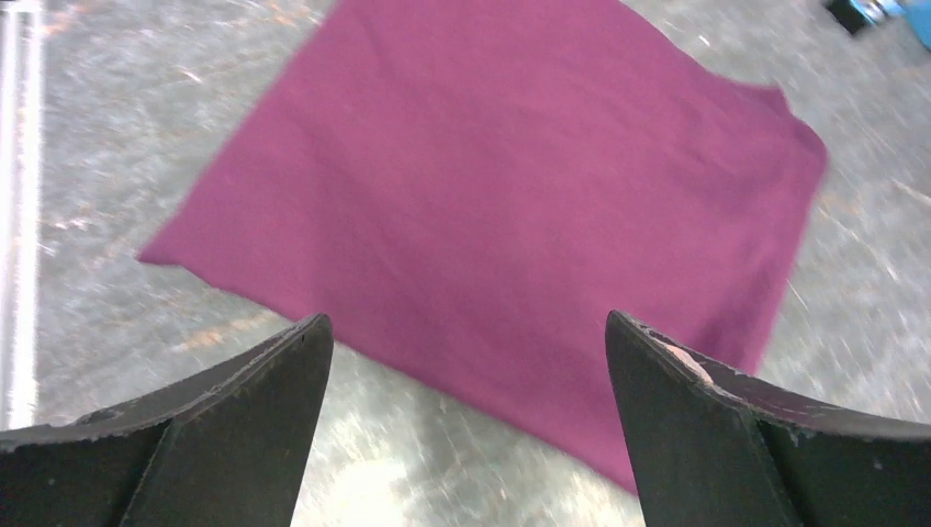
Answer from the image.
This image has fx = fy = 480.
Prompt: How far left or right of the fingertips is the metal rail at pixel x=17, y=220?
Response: 316 millimetres left.

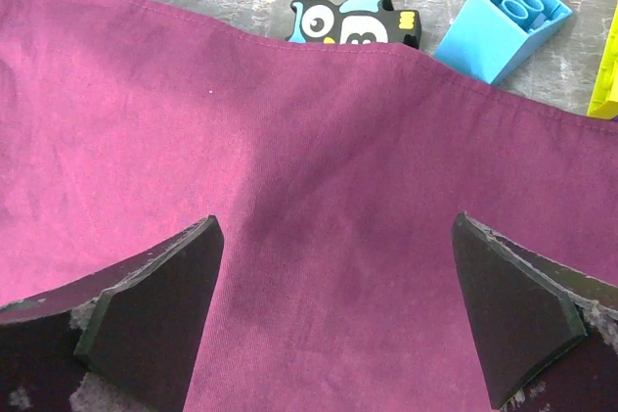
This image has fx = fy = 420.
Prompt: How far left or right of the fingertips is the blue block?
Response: 71 millimetres right.

